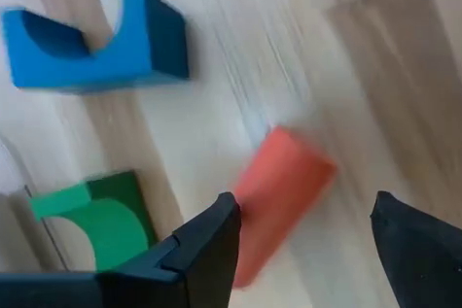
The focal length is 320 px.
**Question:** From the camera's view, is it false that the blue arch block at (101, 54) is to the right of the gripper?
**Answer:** yes

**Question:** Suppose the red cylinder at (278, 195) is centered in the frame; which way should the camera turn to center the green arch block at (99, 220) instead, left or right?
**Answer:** left

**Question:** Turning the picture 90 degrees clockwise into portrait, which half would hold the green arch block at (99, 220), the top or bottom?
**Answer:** top

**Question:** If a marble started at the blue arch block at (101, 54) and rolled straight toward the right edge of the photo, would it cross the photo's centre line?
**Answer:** yes

